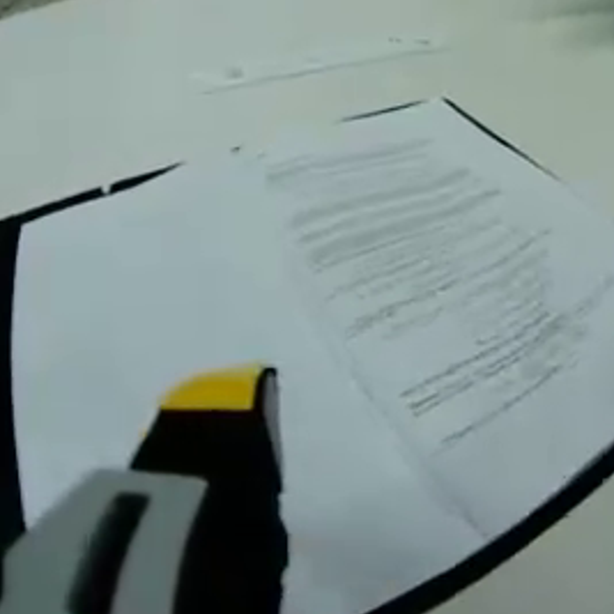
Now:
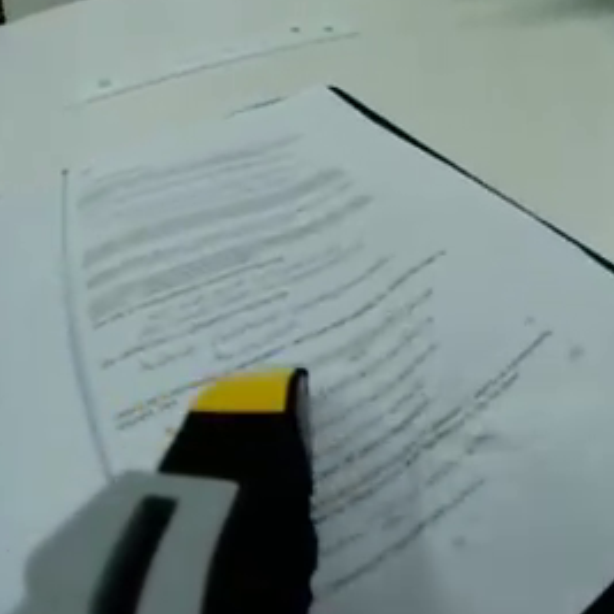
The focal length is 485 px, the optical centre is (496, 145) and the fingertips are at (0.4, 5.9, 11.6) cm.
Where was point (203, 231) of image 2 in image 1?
[380, 206]
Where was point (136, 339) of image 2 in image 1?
[351, 278]
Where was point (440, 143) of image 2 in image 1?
[534, 153]
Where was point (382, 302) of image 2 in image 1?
[514, 257]
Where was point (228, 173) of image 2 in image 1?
[387, 165]
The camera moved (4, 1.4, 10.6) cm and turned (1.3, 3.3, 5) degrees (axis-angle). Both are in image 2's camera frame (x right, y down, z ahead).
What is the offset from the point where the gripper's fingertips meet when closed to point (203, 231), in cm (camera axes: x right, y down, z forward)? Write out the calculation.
In image 1: (380, 206)
Lens distortion: too large to triangulate
Estimated depth ≈ 17.3 cm
Right of the camera ≈ -12.2 cm
Down from the camera ≈ 3.5 cm
From the fingertips = (right, down, depth) - fingertips = (-12.2, 3.5, 17.3) - (0.4, 5.9, 11.6) = (-12.6, -2.4, 5.7) cm
Would the fingertips close on that exact spot? no
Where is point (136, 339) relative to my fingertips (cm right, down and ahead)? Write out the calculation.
In image 1: (351, 278)
Lens distortion: too large to triangulate
Estimated depth ≈ 12.1 cm
Right of the camera ≈ -12.2 cm
Down from the camera ≈ 6.6 cm
From the fingertips = (right, down, depth) - fingertips = (-12.2, 6.6, 12.1) - (0.4, 5.9, 11.6) = (-12.6, 0.7, 0.5) cm
Would the fingertips close on that exact spot? no
